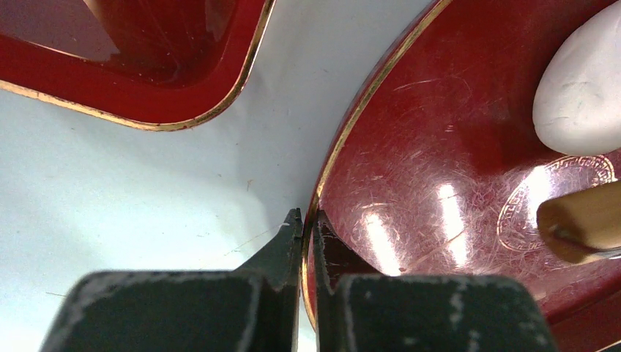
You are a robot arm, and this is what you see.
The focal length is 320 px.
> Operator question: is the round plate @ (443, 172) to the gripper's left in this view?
nope
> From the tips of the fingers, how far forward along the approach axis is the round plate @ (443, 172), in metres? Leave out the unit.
0.019
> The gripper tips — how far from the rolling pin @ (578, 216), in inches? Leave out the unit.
4.5
